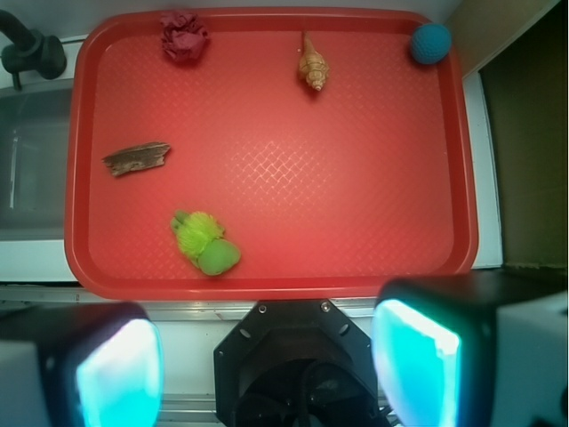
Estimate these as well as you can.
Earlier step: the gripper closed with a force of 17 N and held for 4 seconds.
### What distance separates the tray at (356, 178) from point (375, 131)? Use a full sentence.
The distance separating the tray at (356, 178) and point (375, 131) is roughly 0.058 meters.

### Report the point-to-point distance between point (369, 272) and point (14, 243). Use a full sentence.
Measured in 3D, the distance from point (369, 272) to point (14, 243) is 0.397 meters.

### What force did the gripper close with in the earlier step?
The gripper closed with a force of 17 N.

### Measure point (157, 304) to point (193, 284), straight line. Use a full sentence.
The actual distance between point (157, 304) and point (193, 284) is close to 0.046 meters.

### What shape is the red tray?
The tray is a rectangle with rounded corners.

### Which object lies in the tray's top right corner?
A blue ball lies in the top right corner of the tray.

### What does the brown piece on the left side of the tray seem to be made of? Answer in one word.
Wood

